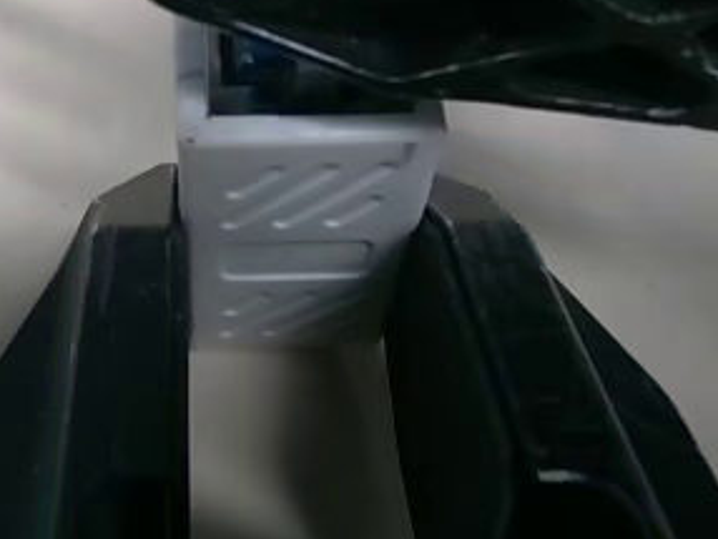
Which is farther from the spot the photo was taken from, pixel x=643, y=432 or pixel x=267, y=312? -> pixel x=267, y=312
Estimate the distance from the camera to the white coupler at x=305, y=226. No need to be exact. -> around 8 centimeters
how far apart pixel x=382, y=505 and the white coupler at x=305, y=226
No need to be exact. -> around 3 centimeters
